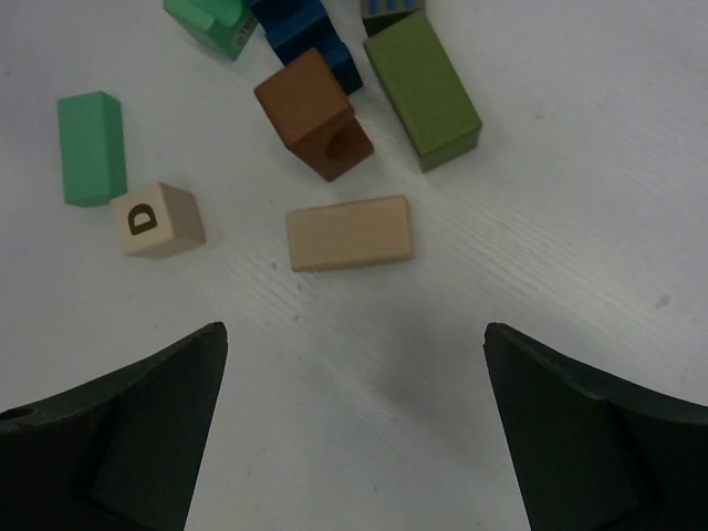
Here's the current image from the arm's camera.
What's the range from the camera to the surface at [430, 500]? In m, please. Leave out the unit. 0.208
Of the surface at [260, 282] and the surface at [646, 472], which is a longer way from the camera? surface at [260, 282]
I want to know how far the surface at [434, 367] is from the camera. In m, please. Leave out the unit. 0.208
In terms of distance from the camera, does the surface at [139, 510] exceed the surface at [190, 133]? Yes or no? no
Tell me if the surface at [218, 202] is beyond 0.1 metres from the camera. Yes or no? yes
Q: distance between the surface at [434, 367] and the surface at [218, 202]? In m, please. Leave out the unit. 0.140
